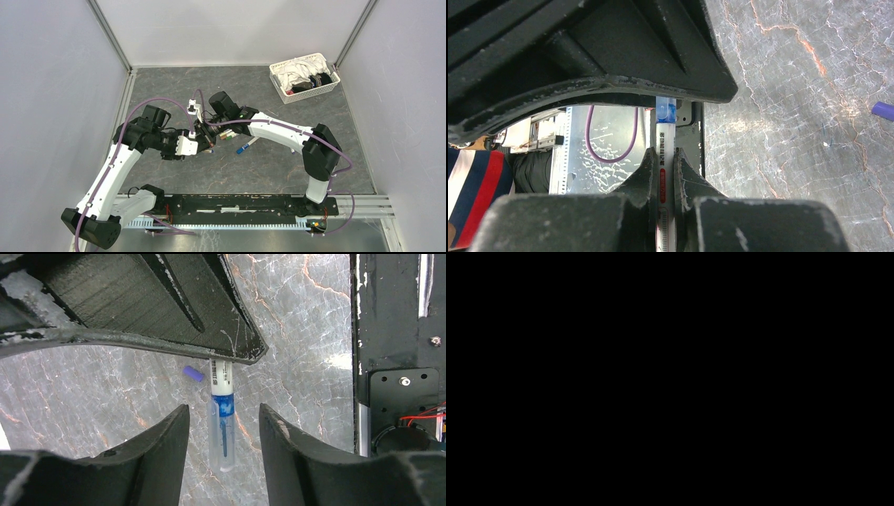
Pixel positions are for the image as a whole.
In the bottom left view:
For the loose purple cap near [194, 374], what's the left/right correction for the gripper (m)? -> left by 0.045
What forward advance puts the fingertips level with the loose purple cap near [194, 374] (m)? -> 0.142
